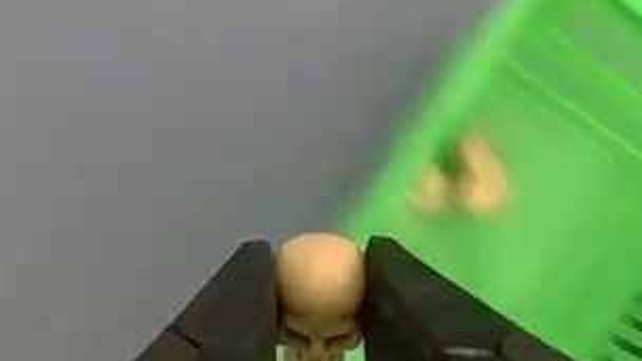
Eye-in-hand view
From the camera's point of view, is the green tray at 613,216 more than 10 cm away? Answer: Yep.
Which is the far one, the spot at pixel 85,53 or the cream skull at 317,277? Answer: The spot at pixel 85,53.
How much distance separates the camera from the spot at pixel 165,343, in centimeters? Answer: About 7.2 cm.
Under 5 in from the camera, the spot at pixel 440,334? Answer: Yep.
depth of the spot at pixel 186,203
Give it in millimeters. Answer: About 190 mm.
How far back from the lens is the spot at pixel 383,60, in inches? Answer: About 7.7 in.
